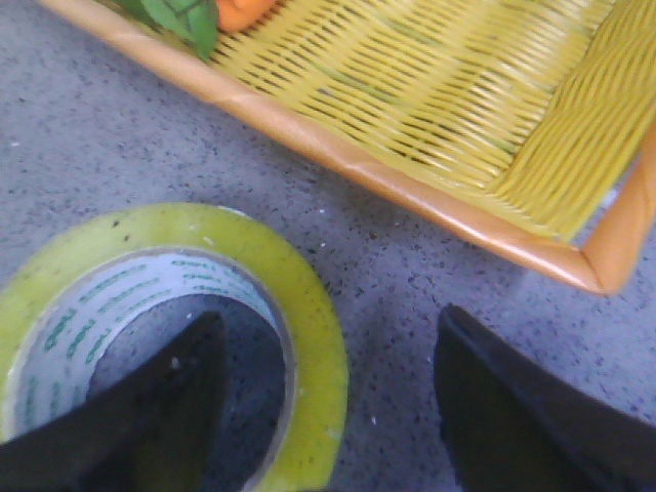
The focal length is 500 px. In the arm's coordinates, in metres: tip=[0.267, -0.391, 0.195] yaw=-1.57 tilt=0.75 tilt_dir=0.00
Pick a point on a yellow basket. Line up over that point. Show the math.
Yellow basket: at (493, 115)
Spot straight below the gripper: (323, 378)
Error right in the image ≈ 0.074 m
Error up in the image ≈ 0.120 m
Image right, in the arm's axes = (cos(yaw), sin(yaw)) = (cos(-1.57), sin(-1.57)) = (0.001, -1.000)
Image up, in the arm's axes = (-sin(yaw), cos(yaw)) = (1.000, 0.001)
Move = error right · image right + error up · image up = 0.074 · (0.001, -1.000) + 0.120 · (1.000, 0.001) = (0.120, -0.074) m
Goal = tip + move = (0.267, -0.391) + (0.120, -0.074) = (0.387, -0.465) m
Length of the move = √(0.120² + (-0.074)²) = 0.141 m
Lined up already (within 0.02 m)? 0.141 ≥ 0.02, so no
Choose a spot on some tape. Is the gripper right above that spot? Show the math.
Tape: at (133, 260)
Spot straight below the gripper: (323, 378)
Error right in the image ≈ -0.057 m
Error up in the image ≈ 0.033 m
Image right, in the arm's axes = (cos(yaw), sin(yaw)) = (cos(-1.57), sin(-1.57)) = (0.001, -1.000)
Image up, in the arm's axes = (-sin(yaw), cos(yaw)) = (1.000, 0.001)
Move = error right · image right + error up · image up = -0.057 · (0.001, -1.000) + 0.033 · (1.000, 0.001) = (0.033, 0.057) m
Goal = tip + move = (0.267, -0.391) + (0.033, 0.057) = (0.300, -0.334) m
Length of the move = √(0.033² + 0.057²) = 0.066 m
Lined up (within 0.02 m)? 0.066 ≥ 0.02, so no
